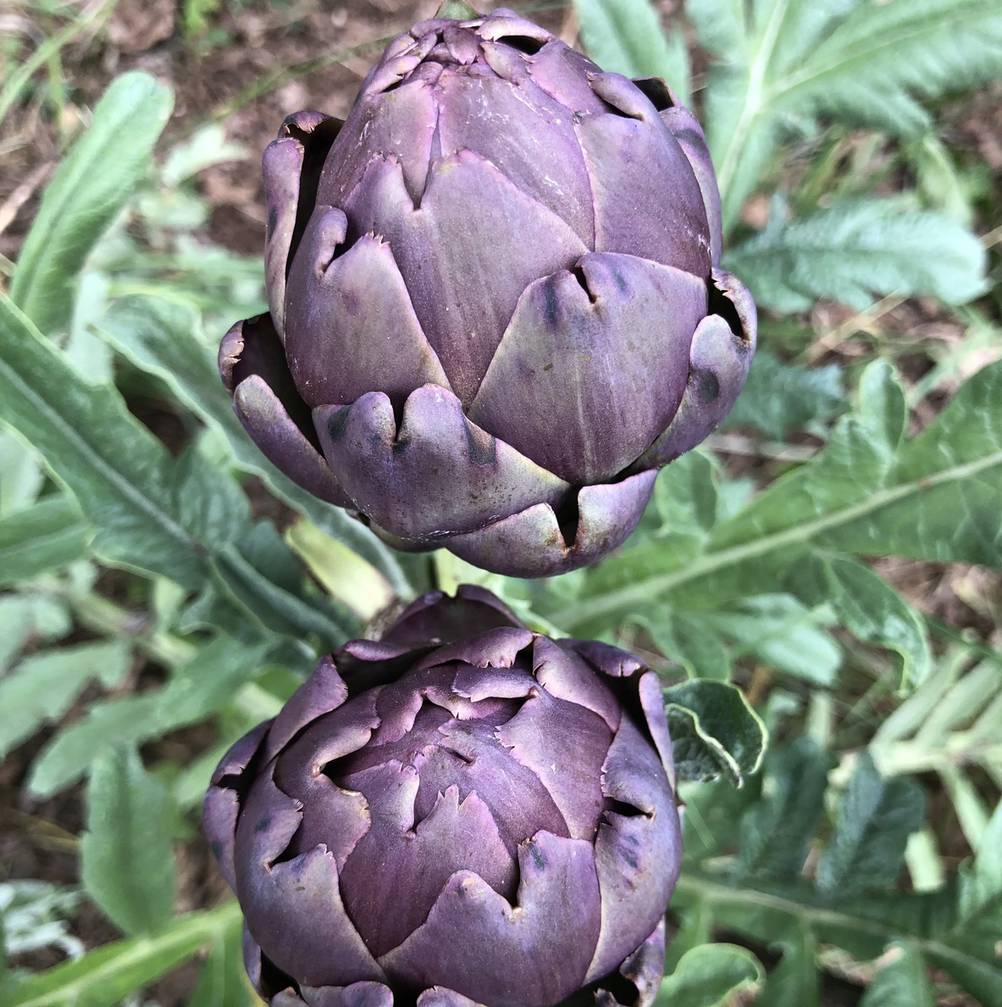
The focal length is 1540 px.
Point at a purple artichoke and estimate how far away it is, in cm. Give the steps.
Position in the image: (493, 298)
Opposite edges: (461, 556), (525, 20)
Size in pixels = √((525 − 461)² + (556 − 20)²) = 540 px
Physical size ≈ 9.2 cm
Distance = focal length × physical size ÷ size in pixels = 1540 × 9.2 ÷ 540 = 26.2 cm
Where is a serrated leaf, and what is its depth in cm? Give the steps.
Position in the image: (214, 407)
Opposite edges: (118, 301), (405, 594)
Size in pixels = √((405 − 118)² + (594 − 301)²) = 410 px
Physical size ≈ 8.8 cm
Distance = focal length × physical size ÷ size in pixels = 1540 × 8.8 ÷ 410 = 33.1 cm
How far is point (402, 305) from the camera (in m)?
0.25
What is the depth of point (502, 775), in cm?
27.4
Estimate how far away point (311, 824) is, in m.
0.28
